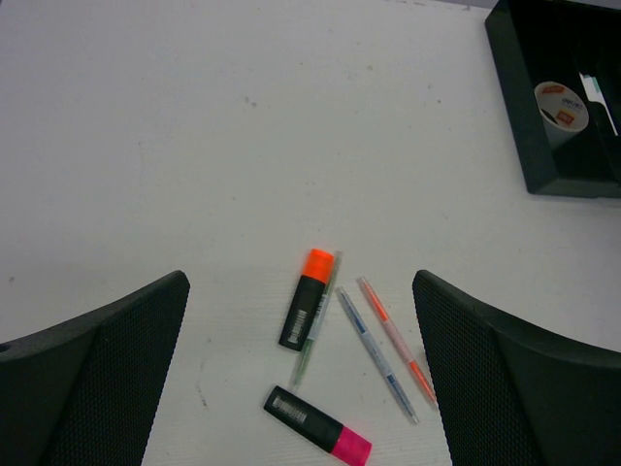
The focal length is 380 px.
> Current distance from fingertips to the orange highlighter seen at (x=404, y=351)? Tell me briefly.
The gap is 27.7cm.
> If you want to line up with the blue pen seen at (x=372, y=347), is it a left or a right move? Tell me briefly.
Confirmed: right.
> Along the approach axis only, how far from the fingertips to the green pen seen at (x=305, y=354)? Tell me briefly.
7.9cm ahead.
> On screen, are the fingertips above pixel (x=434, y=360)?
Yes.
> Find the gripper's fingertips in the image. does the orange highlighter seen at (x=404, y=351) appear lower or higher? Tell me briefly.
In the image, the orange highlighter seen at (x=404, y=351) appears lower than the gripper's fingertips.
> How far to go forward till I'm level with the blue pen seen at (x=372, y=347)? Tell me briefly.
Roughly 9.0cm.
